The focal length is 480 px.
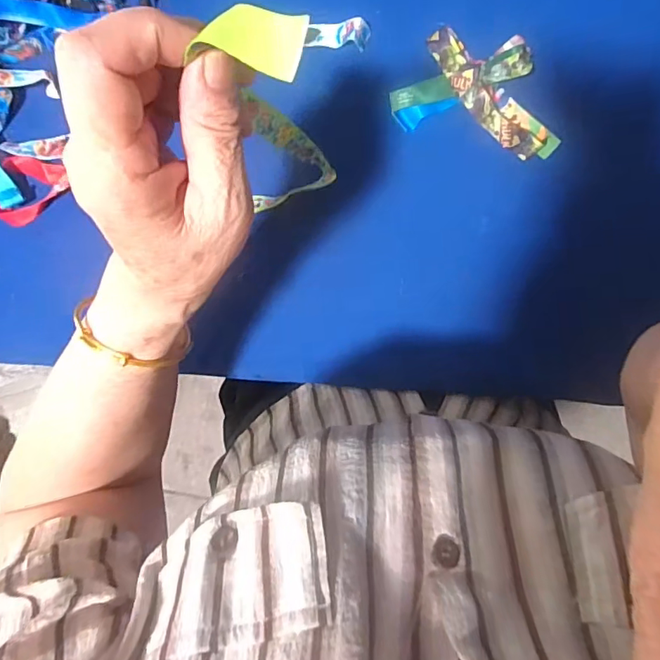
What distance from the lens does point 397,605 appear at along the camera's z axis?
0.22 m

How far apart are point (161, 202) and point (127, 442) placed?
0.20 meters

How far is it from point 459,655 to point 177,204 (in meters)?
0.21

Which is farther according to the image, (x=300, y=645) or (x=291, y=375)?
(x=291, y=375)

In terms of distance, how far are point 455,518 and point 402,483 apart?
0.096 feet

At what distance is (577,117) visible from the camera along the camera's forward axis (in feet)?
2.48

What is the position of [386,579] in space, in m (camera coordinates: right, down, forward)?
(0.026, 0.107, 0.226)

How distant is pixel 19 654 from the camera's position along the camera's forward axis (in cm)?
22.9

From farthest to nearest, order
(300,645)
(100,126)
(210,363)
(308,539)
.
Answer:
(210,363) → (308,539) → (300,645) → (100,126)

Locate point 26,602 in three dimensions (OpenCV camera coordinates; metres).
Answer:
(-0.145, 0.128, 0.260)

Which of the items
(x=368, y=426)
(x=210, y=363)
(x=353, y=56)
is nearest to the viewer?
(x=368, y=426)

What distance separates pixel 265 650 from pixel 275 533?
41 mm

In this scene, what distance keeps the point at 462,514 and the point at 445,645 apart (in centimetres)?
5.3

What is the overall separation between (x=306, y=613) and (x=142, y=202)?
6.74 inches

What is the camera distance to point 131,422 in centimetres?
31.0

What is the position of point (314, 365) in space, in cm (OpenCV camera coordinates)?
(-1.3, 2.8, 44.4)

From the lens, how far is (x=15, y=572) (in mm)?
271

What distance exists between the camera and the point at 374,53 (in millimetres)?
375

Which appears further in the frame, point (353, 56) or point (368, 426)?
point (353, 56)

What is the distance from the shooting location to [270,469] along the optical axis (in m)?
0.27

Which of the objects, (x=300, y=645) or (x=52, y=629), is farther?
(x=52, y=629)

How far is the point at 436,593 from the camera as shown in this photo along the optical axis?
0.729 feet

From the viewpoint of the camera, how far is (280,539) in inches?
8.89
